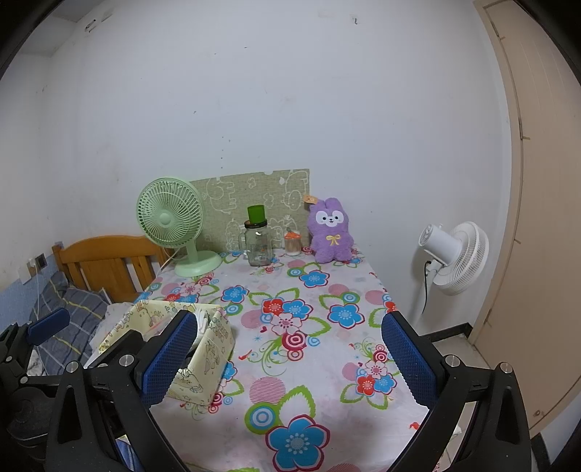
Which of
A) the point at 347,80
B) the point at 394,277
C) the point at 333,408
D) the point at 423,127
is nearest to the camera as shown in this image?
the point at 333,408

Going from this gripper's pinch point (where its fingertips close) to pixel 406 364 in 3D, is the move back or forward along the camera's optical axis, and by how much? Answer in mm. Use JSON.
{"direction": "back", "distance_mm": 53}

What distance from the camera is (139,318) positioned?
36.8 centimetres

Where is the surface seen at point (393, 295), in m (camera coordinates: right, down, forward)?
(0.485, 0.216, 0.937)

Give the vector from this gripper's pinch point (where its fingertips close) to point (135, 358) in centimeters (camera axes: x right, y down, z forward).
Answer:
(-6.0, 0.6, -6.6)

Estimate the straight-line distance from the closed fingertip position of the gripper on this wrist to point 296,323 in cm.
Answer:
34.7

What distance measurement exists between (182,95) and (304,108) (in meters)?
0.452

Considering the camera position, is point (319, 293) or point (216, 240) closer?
point (319, 293)

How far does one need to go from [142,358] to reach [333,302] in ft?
1.585

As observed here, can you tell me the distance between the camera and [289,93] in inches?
24.71

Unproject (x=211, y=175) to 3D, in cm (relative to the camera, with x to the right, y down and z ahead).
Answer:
(-27.7, -26.1, 73.7)

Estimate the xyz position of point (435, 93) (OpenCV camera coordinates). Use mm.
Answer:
(593, -625, 588)

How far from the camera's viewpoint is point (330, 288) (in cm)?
56.5

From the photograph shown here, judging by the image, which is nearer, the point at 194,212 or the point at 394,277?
the point at 194,212

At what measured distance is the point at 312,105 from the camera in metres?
0.644

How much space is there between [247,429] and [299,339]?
0.207 metres

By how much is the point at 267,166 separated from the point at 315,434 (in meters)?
0.743

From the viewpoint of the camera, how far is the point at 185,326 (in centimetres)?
9.3

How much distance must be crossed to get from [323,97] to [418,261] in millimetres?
770

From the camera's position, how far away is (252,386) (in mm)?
312

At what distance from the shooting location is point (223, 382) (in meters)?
0.320

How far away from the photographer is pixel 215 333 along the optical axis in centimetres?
32.4

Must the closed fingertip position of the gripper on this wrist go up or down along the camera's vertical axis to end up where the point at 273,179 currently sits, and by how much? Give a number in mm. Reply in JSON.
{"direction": "up", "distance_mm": 276}

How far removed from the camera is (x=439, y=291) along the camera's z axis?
945 mm

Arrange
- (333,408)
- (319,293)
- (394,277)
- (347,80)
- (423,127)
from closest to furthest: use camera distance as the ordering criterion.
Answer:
1. (333,408)
2. (319,293)
3. (347,80)
4. (423,127)
5. (394,277)

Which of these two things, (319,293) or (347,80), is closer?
(319,293)

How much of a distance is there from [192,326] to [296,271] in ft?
1.867
